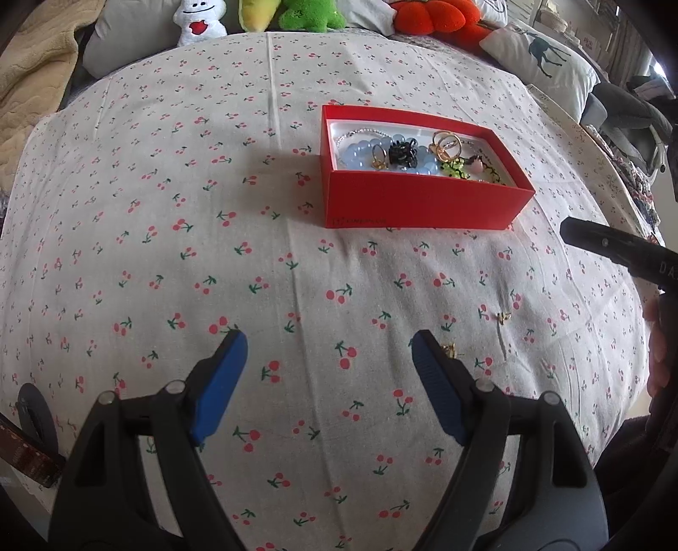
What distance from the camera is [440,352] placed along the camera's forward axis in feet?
0.29

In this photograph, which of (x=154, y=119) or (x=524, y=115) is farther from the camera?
(x=524, y=115)

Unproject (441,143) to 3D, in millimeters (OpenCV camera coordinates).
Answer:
(107, -116, 209)

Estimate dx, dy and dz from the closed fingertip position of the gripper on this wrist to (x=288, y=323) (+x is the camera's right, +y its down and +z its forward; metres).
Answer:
(-0.024, -0.001, 0.025)

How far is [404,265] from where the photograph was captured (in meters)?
0.18

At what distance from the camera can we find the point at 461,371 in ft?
0.26

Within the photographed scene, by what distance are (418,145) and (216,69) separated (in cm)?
31.9

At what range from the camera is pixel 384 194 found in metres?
0.17

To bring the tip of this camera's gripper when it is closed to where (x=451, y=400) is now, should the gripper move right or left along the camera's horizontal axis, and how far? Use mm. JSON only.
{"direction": "right", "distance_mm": 40}

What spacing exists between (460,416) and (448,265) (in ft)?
0.47

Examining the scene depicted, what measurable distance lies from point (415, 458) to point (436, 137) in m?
0.26

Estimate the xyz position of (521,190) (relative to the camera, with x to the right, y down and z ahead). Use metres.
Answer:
(0.157, -0.062, 0.162)

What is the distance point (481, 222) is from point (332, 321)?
0.514 ft

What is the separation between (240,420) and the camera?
122 millimetres

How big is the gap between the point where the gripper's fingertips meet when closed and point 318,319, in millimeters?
29

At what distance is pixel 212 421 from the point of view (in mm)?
67

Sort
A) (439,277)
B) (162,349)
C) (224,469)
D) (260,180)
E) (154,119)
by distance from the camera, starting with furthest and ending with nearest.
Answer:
(154,119) → (260,180) → (439,277) → (162,349) → (224,469)

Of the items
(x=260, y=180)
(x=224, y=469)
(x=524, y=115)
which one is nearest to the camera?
(x=224, y=469)

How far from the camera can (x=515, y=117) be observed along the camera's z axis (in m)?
0.35

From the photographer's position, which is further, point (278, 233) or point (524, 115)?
point (524, 115)

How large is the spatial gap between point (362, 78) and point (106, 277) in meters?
0.39

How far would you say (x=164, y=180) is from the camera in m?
0.20

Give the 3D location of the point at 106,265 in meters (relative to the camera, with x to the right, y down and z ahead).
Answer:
(-0.178, -0.001, 0.154)

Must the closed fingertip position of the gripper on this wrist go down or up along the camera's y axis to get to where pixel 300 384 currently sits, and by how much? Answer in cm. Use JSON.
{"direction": "down", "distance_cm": 3.2}

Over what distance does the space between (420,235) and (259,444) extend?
183 millimetres

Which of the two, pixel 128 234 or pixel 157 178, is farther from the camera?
pixel 157 178

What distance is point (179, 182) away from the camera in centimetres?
19.5
